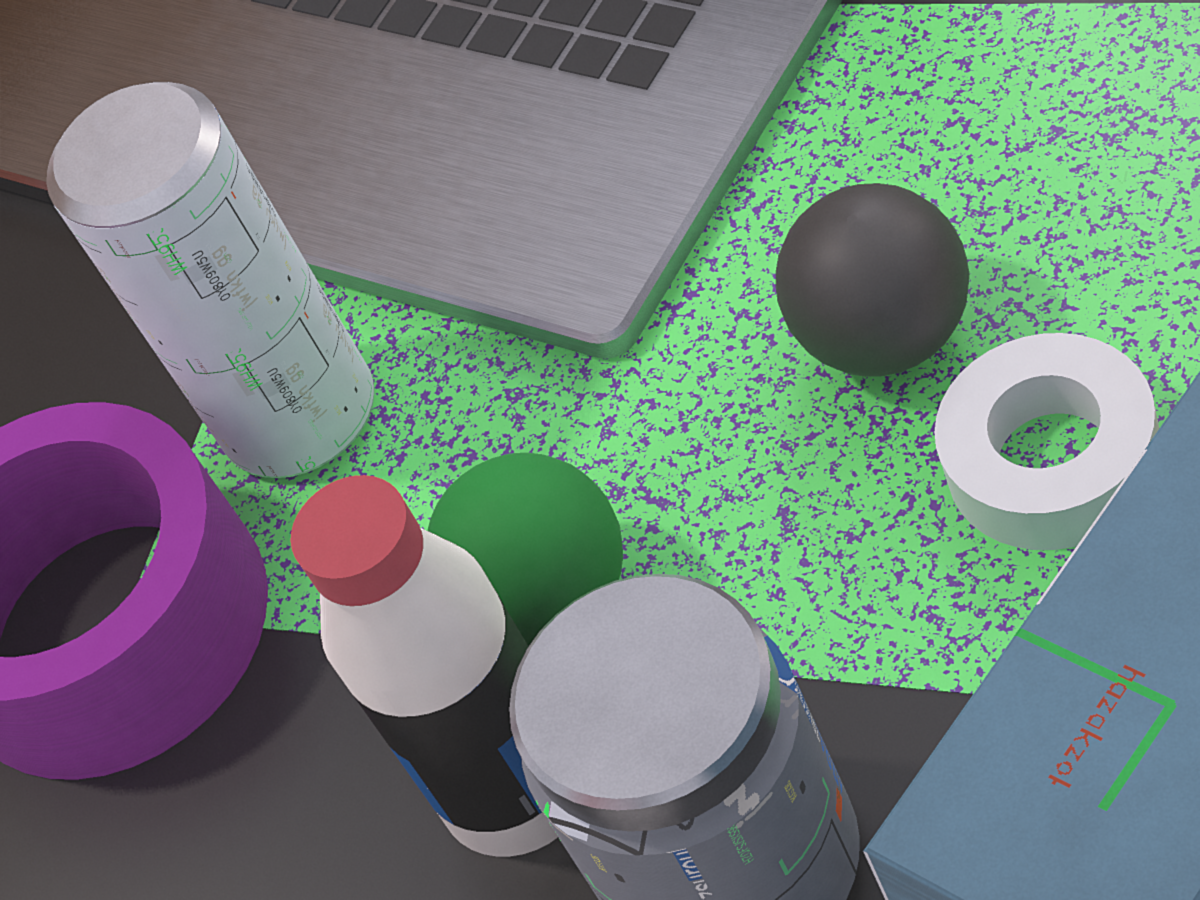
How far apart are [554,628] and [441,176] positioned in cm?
26.3

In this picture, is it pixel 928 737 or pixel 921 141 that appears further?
pixel 921 141

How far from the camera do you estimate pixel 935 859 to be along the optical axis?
486 millimetres

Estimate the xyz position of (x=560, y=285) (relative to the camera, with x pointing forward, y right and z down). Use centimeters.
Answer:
(85.3, -1.2, -5.2)

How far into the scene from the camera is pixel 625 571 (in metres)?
0.80

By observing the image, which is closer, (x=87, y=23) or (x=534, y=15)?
(x=534, y=15)

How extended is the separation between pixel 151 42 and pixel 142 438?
215 millimetres

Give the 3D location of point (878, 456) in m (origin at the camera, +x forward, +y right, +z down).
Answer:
(0.796, 0.082, 0.002)

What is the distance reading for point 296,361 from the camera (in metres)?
0.81

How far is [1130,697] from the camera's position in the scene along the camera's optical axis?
1.620 ft

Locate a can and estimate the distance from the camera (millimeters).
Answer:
[211,277], 776 millimeters

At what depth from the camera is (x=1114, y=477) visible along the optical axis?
2.446 ft

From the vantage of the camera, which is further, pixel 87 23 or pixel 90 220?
pixel 87 23

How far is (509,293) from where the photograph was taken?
0.86 m

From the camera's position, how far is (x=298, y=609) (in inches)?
32.45

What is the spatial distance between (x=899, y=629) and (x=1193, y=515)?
25.2 cm

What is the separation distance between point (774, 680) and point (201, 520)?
0.699 feet

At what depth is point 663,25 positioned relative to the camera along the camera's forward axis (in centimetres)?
90.5
